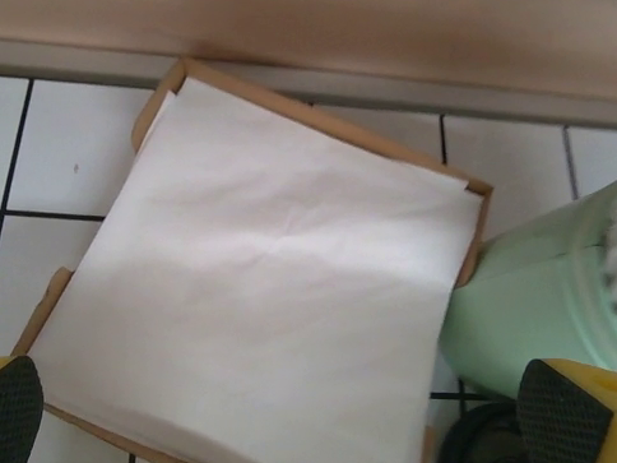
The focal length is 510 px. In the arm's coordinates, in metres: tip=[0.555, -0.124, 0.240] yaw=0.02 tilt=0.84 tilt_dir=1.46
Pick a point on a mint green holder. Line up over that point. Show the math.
Mint green holder: pixel (534, 302)
Spot straight below the gripper: (228, 387)
Gap right in the picture ≈ 0.131 m
Gap up in the picture ≈ 0.034 m
Picture right, in the arm's axes = (cos(yaw), sin(yaw)) = (cos(0.02), sin(0.02)) = (1.000, 0.020)
Picture up, in the arm's axes = (-sin(yaw), cos(yaw)) = (-0.020, 1.000)
Move = gap right × picture right + gap up × picture up = 0.131 × (1.000, 0.020) + 0.034 × (-0.020, 1.000) = (0.130, 0.037) m
New position = tip + move = (0.555, -0.124) + (0.130, 0.037) = (0.685, -0.087) m
Distance to move = √(0.130² + 0.037²) = 0.135 m
Lined up before moving (within 0.02 m)? 0.135 ≥ 0.02, so no
